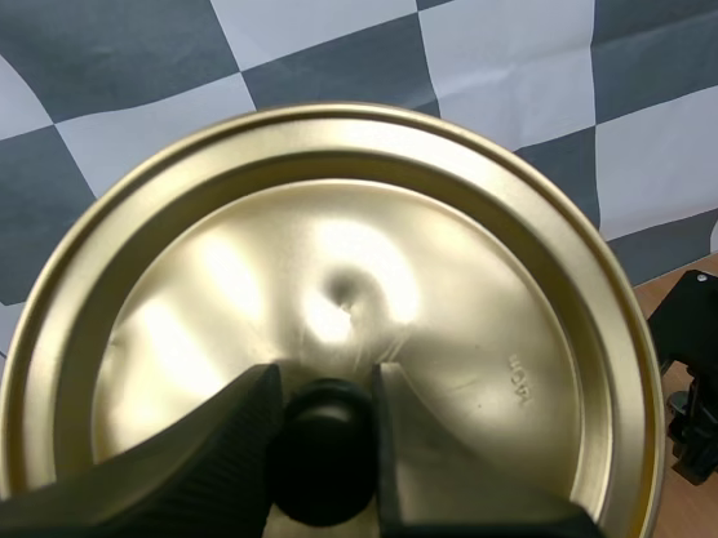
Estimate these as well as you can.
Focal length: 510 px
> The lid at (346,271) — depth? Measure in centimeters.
15.5 cm
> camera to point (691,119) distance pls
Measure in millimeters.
517 mm
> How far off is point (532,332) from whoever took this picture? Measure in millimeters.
154 mm
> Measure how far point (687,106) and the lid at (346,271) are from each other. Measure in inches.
20.8 in
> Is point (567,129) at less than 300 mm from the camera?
no
